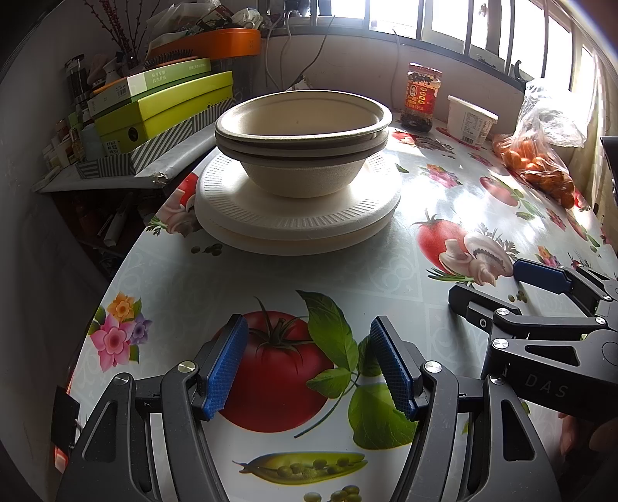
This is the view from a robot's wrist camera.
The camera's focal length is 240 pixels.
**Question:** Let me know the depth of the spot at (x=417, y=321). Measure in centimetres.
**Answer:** 12.7 cm.

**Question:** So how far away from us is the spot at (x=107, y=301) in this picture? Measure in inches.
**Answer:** 4.9 in.

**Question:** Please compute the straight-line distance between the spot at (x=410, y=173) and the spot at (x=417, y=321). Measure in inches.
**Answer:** 7.4 in.

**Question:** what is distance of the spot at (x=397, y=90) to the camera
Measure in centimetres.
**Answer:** 48.3 cm.

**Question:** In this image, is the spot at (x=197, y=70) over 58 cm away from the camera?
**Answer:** No.

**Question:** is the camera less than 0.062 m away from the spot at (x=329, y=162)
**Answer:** No.

